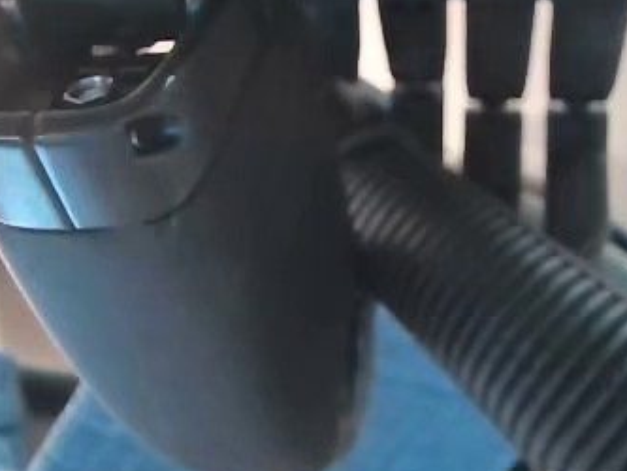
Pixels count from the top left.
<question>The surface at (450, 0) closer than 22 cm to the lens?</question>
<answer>Yes.</answer>
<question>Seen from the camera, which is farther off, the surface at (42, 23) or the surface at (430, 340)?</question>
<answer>It's the surface at (430, 340).</answer>
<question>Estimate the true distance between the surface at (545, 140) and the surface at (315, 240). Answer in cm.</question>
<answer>Looks like 7.2 cm.</answer>
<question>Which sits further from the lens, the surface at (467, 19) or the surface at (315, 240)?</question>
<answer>The surface at (467, 19) is more distant.</answer>
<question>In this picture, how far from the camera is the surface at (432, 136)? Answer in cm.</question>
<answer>About 12.0 cm from the camera.</answer>
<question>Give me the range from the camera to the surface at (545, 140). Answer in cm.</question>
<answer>11.9 cm, roughly.</answer>
